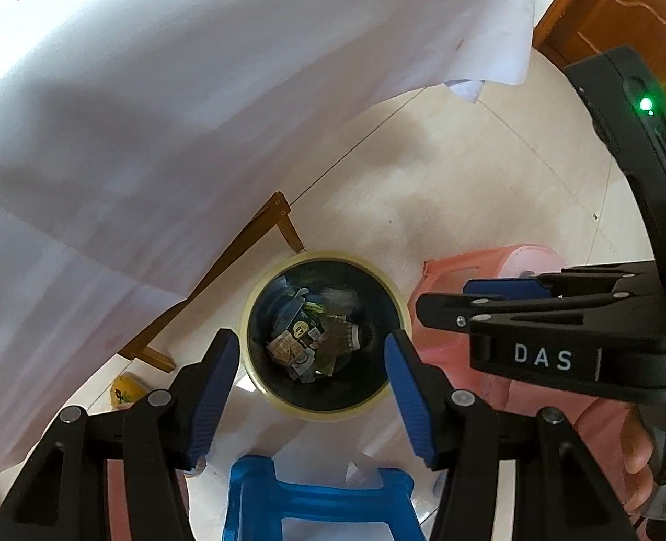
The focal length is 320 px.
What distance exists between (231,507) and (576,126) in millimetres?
1834

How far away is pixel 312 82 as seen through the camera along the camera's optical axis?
0.10 m

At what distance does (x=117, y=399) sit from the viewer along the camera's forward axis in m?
0.57

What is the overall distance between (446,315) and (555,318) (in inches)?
2.45

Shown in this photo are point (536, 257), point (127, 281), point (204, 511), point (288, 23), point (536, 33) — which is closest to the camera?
point (288, 23)

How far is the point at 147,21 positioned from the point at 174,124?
2.9 cm

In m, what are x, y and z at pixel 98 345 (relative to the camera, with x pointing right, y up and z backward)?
(-0.101, -0.034, -0.110)

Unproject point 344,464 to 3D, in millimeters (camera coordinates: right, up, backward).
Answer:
(32, -451, -656)

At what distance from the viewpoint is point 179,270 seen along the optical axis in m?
0.13

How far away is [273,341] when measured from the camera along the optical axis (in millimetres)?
611

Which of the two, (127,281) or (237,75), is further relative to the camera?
(127,281)

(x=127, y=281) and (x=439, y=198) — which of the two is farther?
(x=439, y=198)

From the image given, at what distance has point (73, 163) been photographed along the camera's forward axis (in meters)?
0.05

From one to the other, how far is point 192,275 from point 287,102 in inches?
3.75

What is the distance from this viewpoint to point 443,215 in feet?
2.77

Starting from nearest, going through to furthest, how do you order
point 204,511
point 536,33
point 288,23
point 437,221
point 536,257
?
1. point 288,23
2. point 536,257
3. point 204,511
4. point 437,221
5. point 536,33

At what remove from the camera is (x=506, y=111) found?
39.06 inches

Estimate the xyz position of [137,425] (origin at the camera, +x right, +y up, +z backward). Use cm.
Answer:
(-4.8, -4.0, -6.3)

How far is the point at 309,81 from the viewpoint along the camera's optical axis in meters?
0.10

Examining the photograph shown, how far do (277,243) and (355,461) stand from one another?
0.55 m

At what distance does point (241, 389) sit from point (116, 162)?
26.95 inches

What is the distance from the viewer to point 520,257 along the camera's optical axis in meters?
0.46

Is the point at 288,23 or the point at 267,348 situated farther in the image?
the point at 267,348
